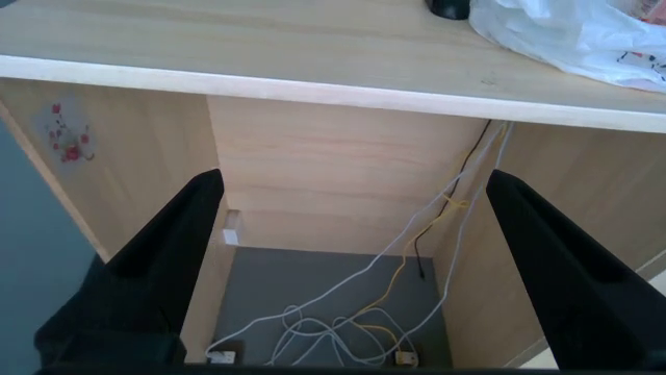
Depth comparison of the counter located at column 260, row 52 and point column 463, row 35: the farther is point column 463, row 35.
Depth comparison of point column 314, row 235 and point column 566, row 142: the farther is point column 314, row 235.
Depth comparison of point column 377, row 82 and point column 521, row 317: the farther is point column 521, row 317.
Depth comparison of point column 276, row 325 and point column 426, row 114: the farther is point column 276, row 325.
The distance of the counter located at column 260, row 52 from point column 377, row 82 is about 105 millimeters.
